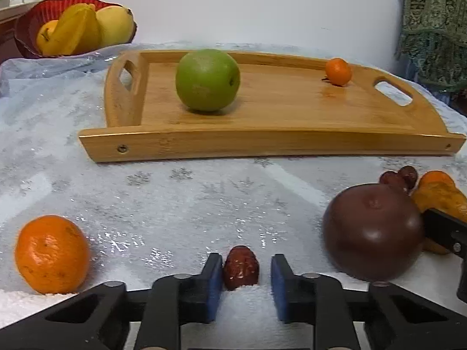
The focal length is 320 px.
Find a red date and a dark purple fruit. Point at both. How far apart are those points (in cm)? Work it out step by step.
Red date: pixel (240, 267), depth ≈ 15.4 cm
Dark purple fruit: pixel (373, 232), depth ≈ 15.9 cm
Gap in the image plane ≈ 7.2 cm
Depth gap = 15.9 − 15.4 = 0.5 cm
Total distance = √(gap in the image plane² + depth gap²) = √(7.2² + 0.5²) = 7.2 cm
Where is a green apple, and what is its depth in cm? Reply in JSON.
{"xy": [207, 80], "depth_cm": 25.7}
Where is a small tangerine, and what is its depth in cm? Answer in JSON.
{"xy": [337, 71], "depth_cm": 40.1}
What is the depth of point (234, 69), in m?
0.271
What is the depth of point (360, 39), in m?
0.773
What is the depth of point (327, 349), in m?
0.062
